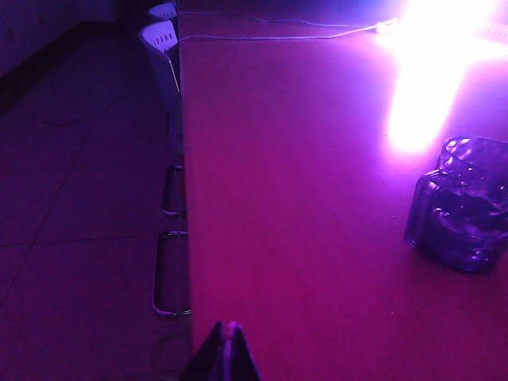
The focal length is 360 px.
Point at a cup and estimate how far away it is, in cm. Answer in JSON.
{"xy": [462, 205], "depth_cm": 28.5}
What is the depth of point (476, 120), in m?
0.647
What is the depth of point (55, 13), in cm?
411.1
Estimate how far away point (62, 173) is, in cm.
206.4
